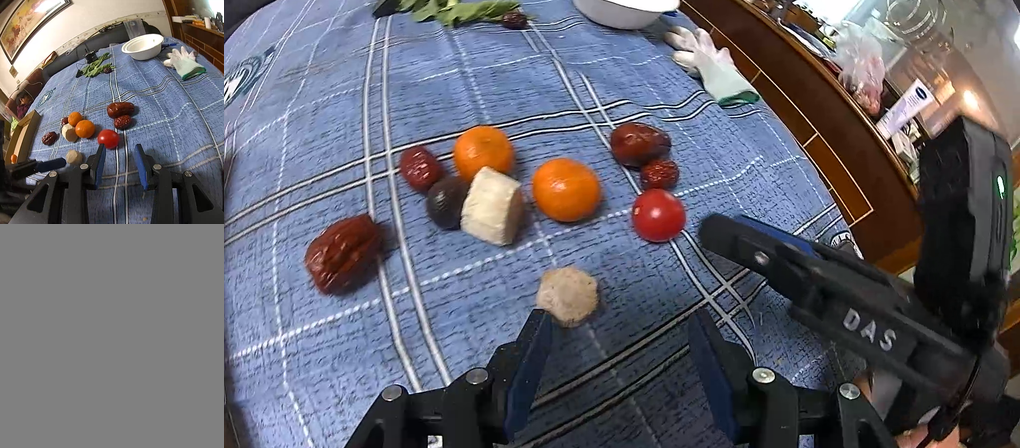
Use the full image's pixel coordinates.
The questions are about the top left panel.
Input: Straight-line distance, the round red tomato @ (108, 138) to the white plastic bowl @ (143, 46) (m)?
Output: They're about 0.368 m apart.
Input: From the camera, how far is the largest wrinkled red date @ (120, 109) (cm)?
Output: About 17.5 cm from the camera.
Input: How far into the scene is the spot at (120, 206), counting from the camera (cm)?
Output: The camera is 9.0 cm from the spot at (120, 206).
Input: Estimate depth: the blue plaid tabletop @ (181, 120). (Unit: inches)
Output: I'd say 5.2 in.
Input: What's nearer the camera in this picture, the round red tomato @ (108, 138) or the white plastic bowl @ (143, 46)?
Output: The round red tomato is nearer.
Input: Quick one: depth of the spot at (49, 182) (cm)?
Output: About 5.2 cm.
